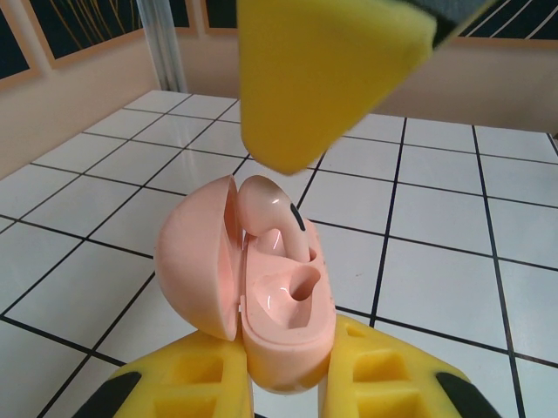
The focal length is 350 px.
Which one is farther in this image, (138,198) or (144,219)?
(138,198)

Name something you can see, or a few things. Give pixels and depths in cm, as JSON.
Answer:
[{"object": "pale pink charging case", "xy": [201, 262], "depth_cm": 6.5}, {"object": "pink earbud", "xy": [272, 213], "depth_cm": 8.2}]

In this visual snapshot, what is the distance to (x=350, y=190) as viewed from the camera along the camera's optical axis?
16.30 inches

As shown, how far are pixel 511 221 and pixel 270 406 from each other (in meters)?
0.308

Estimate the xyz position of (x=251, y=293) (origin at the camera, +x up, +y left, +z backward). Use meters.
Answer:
(-0.018, 0.006, -0.074)

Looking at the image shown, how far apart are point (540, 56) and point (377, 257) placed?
0.440 meters

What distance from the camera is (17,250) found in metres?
0.355

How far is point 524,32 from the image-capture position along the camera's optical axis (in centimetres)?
49.8

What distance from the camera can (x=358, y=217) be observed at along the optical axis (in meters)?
0.375

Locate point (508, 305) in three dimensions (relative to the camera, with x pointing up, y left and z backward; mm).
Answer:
(-78, -192, -283)

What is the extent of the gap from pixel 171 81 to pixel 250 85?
74.0 cm

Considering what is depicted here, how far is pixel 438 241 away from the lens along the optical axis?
1.123 feet

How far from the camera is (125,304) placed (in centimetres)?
29.8

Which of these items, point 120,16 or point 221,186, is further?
point 120,16

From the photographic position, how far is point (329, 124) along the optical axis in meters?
0.064

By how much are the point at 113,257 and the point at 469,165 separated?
43.9cm

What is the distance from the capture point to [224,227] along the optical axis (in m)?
0.073

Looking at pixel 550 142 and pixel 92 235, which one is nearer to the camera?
pixel 92 235
